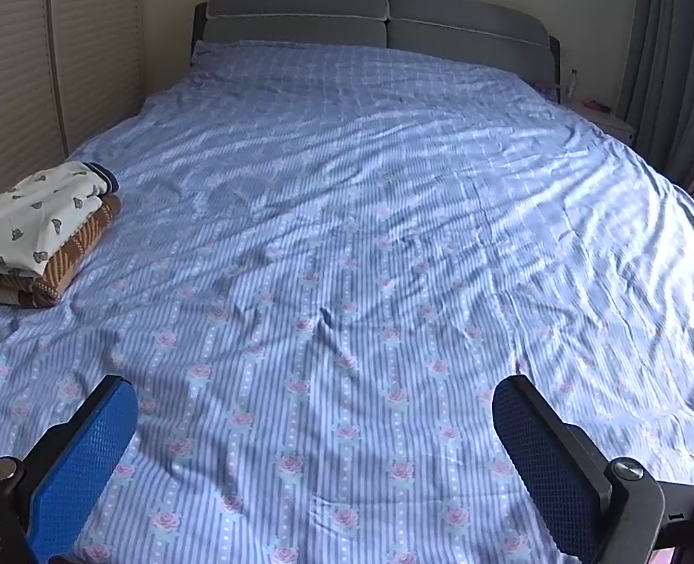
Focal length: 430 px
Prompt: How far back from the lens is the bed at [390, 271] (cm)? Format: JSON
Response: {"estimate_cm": 58.6}

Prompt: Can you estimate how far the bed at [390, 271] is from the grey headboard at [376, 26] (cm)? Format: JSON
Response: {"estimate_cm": 171.3}

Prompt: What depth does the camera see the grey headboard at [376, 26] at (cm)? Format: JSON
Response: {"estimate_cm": 180.2}

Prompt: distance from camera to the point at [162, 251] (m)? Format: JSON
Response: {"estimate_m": 0.570}

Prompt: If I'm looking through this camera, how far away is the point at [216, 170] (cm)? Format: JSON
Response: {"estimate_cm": 77.5}

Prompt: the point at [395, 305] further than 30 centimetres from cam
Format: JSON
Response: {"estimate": true}

